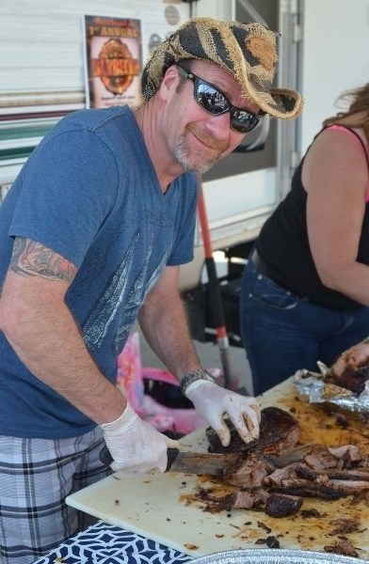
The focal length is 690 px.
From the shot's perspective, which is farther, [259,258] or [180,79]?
[259,258]

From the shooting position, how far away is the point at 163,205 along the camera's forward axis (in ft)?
6.66

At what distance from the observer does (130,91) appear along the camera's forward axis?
13.9ft

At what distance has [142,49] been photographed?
4285 millimetres

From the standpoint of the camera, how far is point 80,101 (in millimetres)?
3895

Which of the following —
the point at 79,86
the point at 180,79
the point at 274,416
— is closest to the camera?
the point at 180,79

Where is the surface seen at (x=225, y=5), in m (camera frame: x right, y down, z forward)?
(0.30, -2.03, 5.05)

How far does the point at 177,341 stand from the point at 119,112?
878mm

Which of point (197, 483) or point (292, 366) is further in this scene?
point (292, 366)

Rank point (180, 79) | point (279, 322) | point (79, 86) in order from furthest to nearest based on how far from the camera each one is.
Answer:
point (79, 86) > point (279, 322) > point (180, 79)

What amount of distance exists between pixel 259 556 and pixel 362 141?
5.36 feet

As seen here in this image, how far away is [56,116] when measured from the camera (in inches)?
146

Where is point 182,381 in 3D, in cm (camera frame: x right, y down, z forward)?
(-1, 34, 234)

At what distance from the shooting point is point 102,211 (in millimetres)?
1727

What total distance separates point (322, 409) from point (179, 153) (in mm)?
1097

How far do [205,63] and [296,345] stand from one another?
150cm

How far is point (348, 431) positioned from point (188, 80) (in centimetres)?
126

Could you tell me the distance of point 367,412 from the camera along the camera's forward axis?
237 cm

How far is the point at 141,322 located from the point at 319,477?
929 millimetres

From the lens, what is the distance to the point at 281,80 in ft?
19.9

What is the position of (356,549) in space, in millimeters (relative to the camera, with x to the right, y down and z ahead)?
(400, 624, 1611)

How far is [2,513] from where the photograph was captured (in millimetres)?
2082
